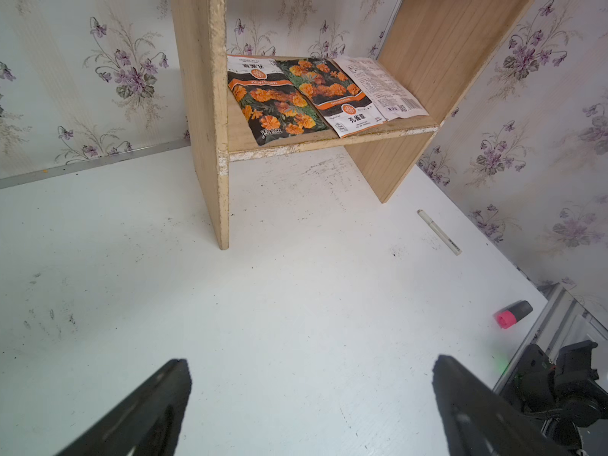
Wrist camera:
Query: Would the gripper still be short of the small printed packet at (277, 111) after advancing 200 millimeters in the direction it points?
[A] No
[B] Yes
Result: B
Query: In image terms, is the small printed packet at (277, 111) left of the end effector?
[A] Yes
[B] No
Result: A
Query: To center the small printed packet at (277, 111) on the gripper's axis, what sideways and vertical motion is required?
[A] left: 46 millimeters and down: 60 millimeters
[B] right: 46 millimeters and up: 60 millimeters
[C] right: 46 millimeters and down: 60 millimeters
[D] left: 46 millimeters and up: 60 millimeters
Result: D
